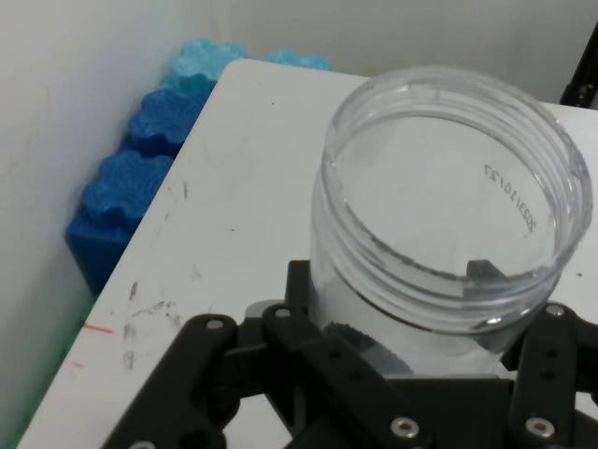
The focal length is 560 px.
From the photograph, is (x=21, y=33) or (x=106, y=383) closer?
(x=106, y=383)

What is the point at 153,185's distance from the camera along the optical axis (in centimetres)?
79.2

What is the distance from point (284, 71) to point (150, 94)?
0.22 metres

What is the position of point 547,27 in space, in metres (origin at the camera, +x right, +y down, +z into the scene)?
(0.492, -0.391, 1.135)

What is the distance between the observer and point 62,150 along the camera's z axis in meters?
0.74

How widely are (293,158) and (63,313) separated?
1.288 feet

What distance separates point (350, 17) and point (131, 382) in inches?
35.57

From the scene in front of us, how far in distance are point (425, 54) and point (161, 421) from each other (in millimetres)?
1230

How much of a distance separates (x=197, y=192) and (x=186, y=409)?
2.041 feet

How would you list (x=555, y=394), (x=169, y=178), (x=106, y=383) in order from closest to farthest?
(x=555, y=394)
(x=106, y=383)
(x=169, y=178)

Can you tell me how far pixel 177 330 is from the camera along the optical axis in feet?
1.94

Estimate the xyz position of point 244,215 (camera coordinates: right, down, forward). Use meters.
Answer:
(-0.068, -0.010, 0.689)

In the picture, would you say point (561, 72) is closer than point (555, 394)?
No

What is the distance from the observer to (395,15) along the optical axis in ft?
3.83

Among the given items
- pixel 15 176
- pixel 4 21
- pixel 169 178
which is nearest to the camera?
pixel 4 21

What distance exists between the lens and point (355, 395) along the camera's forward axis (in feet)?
0.33

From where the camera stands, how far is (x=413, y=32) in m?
1.19

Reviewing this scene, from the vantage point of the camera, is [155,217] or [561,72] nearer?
[155,217]

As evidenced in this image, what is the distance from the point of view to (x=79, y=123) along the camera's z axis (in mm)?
764

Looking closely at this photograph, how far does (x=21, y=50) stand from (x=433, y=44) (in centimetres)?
84.4

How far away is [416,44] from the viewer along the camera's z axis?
1.21 m

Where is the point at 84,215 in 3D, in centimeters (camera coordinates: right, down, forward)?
(-29.9, -1.1, 79.0)

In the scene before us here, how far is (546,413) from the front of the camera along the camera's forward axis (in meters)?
0.10
